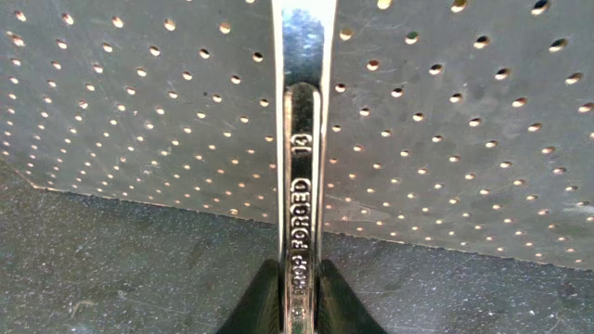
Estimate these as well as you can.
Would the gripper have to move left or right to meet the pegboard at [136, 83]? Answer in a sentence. To center on the pegboard at [136, 83], the arm must translate left.
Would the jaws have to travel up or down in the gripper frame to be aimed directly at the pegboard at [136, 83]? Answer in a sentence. To aim directly at the pegboard at [136, 83], the end effector must shift, in its own frame, up.
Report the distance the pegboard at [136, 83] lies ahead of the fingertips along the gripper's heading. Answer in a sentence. The along-axis distance from the fingertips to the pegboard at [136, 83] works out to 3.6 inches.
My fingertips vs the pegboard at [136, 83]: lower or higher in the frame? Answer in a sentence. The fingertips are lower in the frame.
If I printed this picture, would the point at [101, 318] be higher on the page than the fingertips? No.
